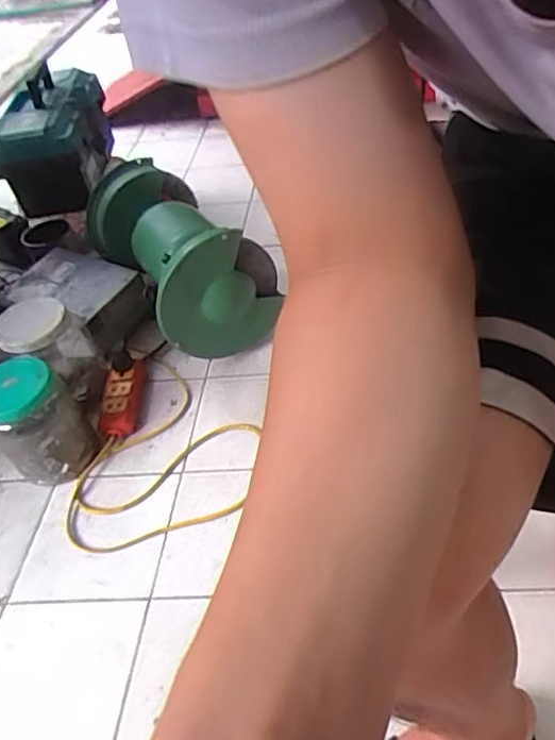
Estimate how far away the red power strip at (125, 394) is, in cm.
101.6
